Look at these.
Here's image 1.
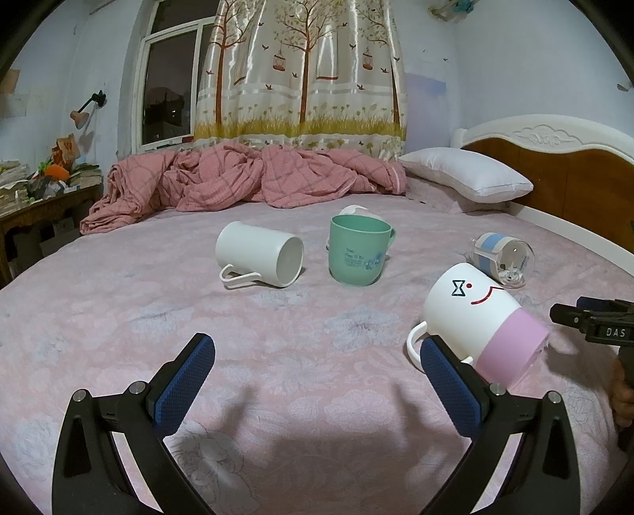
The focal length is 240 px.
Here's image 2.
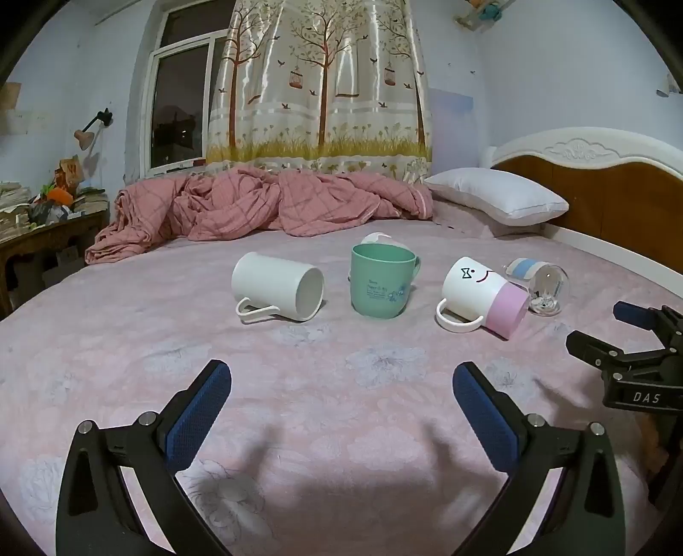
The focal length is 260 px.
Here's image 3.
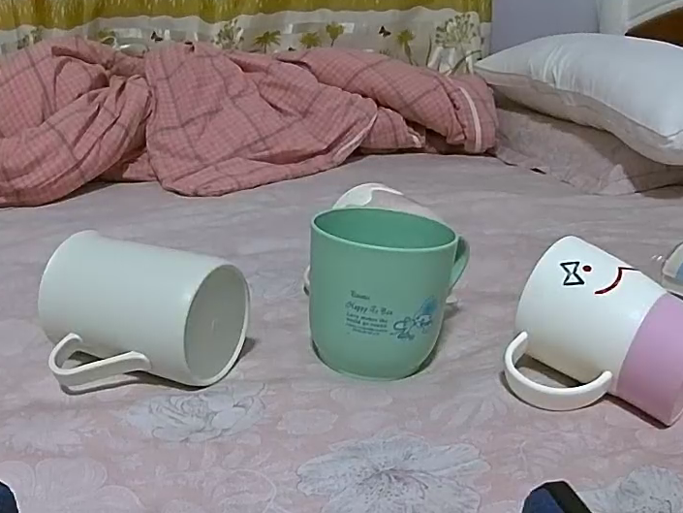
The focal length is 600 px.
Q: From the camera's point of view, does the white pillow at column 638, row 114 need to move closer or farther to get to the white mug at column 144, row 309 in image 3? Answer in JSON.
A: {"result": "closer"}
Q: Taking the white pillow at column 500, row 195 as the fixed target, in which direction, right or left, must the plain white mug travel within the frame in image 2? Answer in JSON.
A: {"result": "right"}
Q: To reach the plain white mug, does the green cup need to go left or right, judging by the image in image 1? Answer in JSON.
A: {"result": "left"}
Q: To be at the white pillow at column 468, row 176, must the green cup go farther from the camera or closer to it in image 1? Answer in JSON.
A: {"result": "farther"}
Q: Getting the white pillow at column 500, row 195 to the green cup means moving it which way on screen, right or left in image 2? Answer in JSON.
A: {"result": "left"}
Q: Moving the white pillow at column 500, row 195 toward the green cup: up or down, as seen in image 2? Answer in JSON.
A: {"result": "down"}
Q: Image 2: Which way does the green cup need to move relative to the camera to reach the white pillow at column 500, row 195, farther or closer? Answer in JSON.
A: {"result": "farther"}
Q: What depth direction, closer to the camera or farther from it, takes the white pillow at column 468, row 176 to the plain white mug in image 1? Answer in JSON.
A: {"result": "closer"}
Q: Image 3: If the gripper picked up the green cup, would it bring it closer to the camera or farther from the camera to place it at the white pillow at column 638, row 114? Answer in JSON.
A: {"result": "farther"}
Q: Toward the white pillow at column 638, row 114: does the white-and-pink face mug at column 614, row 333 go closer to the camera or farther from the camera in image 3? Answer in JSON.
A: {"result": "farther"}
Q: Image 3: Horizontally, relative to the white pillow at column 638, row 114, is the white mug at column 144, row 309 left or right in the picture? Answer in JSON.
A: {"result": "left"}
